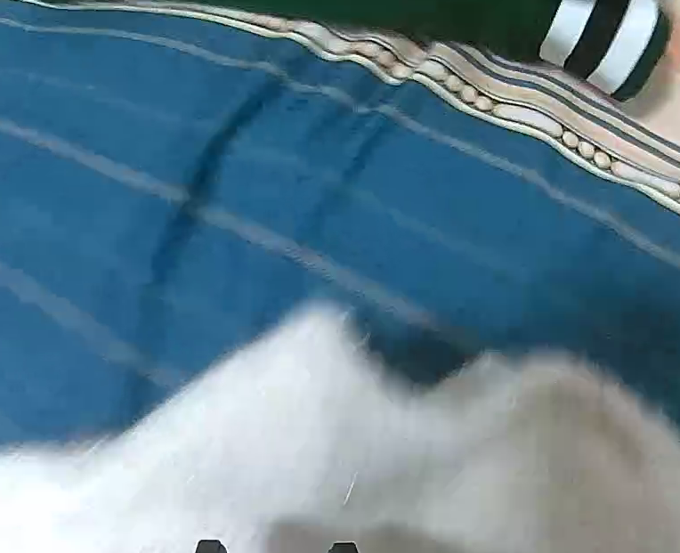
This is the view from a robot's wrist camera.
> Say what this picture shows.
It shows a close view of a striped blue fabric with a fuzzy white material in front of it.
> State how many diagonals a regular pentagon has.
A regular pentagon has five diagonals.
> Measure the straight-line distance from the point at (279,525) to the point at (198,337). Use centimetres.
6.5
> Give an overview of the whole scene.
A creased blue fabric with pale stripes fills much of the view, and a soft, fuzzy white material covers the lower part. A pale patterned border runs along the upper edge of the blue area. Beyond it are a dark green area and something with black and white bands at the upper right.
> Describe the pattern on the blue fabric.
The blue fabric has pale, thin stripes running diagonally across it.
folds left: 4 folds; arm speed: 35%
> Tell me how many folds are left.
There are 4 folds left.
